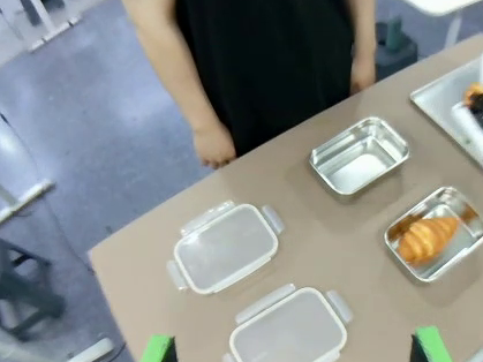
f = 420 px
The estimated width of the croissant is 76 millimetres.
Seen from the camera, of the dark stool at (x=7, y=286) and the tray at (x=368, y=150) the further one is the dark stool.
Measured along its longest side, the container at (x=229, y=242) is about 237 millimetres.
